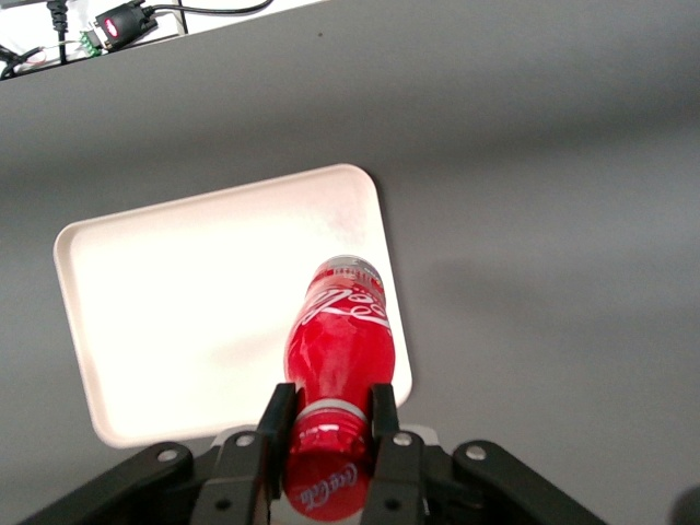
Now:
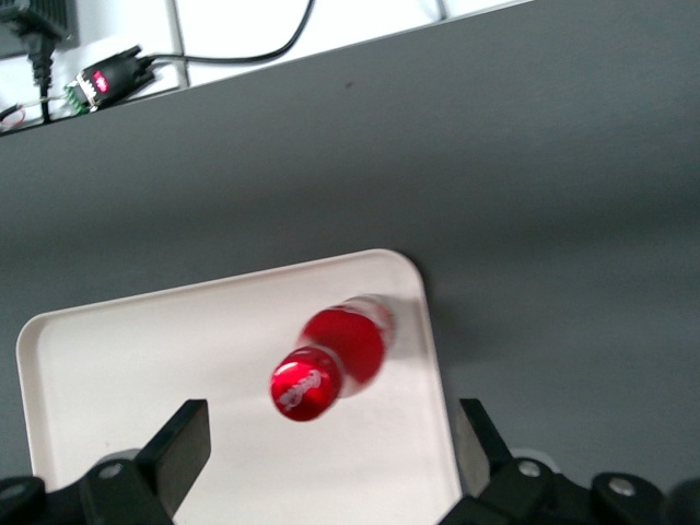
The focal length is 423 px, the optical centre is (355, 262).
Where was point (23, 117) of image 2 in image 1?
[45, 58]
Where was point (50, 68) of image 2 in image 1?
[66, 14]
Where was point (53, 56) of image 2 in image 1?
[67, 4]
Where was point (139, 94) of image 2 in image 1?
[144, 39]
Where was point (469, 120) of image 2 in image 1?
[413, 64]
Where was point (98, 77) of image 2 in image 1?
[109, 23]
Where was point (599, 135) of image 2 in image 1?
[509, 76]
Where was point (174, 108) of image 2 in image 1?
[176, 52]
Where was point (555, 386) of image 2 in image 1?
[474, 265]
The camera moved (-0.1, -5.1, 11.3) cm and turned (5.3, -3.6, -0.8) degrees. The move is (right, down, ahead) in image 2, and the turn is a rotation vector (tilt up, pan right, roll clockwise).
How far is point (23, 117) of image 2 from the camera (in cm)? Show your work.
Match in image 1: (45, 58)
Lens distortion: small
Without the rotation = (45, 58) rotated by (-5.3, 3.6, 0.8) degrees = (97, 108)
Disparity in x = 97 - 23 = 74 px
Pixels from centre = 97 - 355 = -258 px
Depth = (focal length · move right - pixels from centre · move ahead) / disparity = (423 · (-0.1) - (-258) · 11.3) / 74 = (-42.3 - (-2915.4)) / 74 = 2873.1 / 74 = 38.8 cm
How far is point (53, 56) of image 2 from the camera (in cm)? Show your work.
Match in image 1: (67, 4)
Lens distortion: small
Without the rotation = (67, 4) rotated by (-5.3, 3.6, 0.8) degrees = (120, 60)
Disparity in x = 120 - 53 = 67 px
Pixels from centre = 120 - 355 = -235 px
Depth = (focal length · move right - pixels from centre · move ahead) / disparity = (423 · (-0.1) - (-235) · 11.3) / 67 = (-42.3 - (-2655.5)) / 67 = 2613.2 / 67 = 39.0 cm
